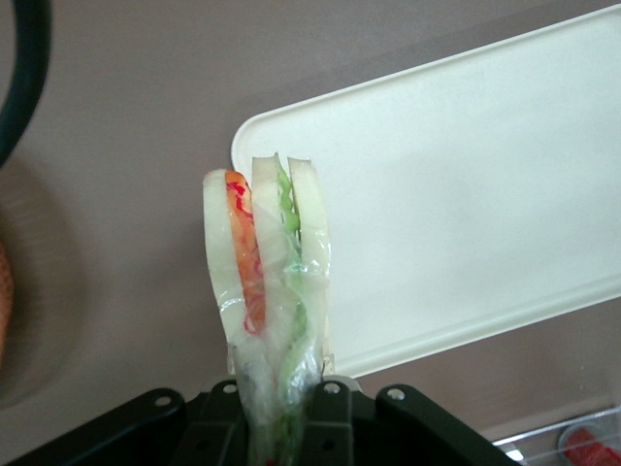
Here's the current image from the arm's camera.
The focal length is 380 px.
Prompt: Between the sandwich seen at (x=267, y=292) and the tray seen at (x=466, y=175), what's the distance in m? Digits only.
Response: 0.272

Prompt: Report the depth value at the sandwich seen at (x=267, y=292). Use m. Digits only.
Response: 0.137

Prompt: The surface at (x=145, y=204) is how far from the surface at (x=327, y=49) in m? Digits only.
Response: 0.209

Prompt: Quick check: how far is the surface at (x=598, y=437) from the surface at (x=376, y=331) in m? Digits only.
Response: 0.284

Prompt: Quick one: depth of the surface at (x=145, y=204) in m? Digits only.
Response: 0.337

Prompt: Is the surface at (x=327, y=49) nearer than 0.2 m to the camera or not?
Response: no

